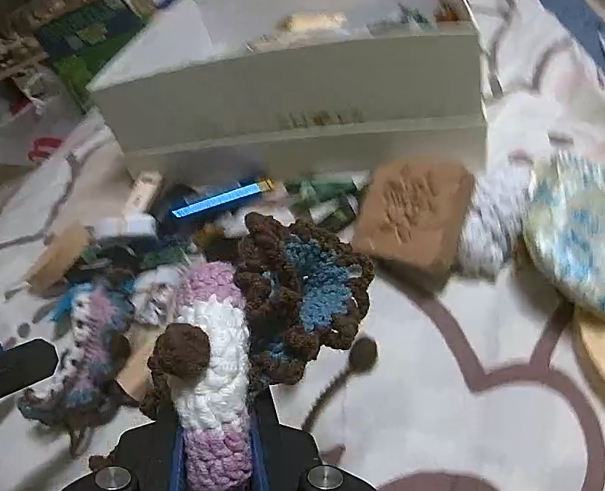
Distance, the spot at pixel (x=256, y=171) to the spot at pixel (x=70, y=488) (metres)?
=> 0.307m.
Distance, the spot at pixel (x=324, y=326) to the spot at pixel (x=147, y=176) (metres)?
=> 0.312m.
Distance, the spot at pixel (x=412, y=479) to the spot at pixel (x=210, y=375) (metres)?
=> 0.138m.
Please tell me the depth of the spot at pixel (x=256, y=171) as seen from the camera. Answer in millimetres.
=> 354mm.
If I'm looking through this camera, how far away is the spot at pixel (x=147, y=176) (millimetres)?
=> 375mm.
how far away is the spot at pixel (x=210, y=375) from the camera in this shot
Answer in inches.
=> 3.6in.
